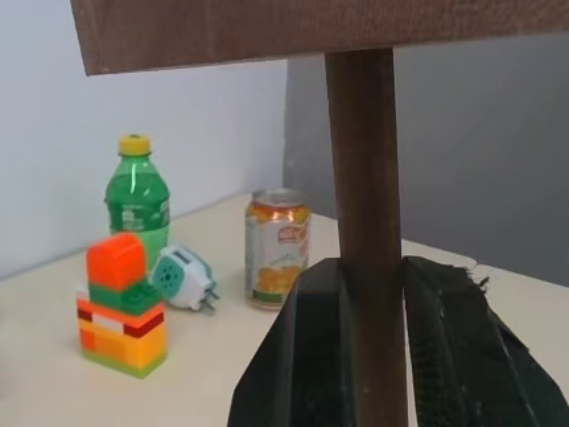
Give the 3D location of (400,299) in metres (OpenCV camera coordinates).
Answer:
(0.022, 0.016, 0.098)

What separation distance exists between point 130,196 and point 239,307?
0.499ft

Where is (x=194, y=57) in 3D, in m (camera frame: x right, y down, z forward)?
(-0.013, -0.022, 0.077)

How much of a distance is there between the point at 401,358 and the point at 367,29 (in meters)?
0.07

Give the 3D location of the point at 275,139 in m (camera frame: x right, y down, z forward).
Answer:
(-0.015, -0.127, 0.904)

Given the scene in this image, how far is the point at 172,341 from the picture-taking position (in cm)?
46.4

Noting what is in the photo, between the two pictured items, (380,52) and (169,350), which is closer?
(380,52)

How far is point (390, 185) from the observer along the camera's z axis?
0.295 feet

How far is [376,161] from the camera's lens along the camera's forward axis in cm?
8.8

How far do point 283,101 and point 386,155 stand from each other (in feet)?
2.72

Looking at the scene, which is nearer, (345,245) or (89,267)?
(345,245)

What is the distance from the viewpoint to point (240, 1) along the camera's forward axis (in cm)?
6.9

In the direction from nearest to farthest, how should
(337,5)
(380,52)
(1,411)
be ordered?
(337,5)
(380,52)
(1,411)

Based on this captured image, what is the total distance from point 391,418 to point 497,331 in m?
0.04

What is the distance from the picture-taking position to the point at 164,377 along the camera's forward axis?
41.8 cm

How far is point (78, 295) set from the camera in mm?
427

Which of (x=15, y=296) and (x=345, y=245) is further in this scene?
(x=15, y=296)

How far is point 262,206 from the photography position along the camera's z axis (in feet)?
1.61

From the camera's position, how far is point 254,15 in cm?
6.9

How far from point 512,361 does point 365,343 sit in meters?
0.04

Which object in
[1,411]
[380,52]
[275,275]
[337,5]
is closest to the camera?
[337,5]

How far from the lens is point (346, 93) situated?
0.287 feet

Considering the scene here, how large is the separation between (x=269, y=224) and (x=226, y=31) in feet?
1.38
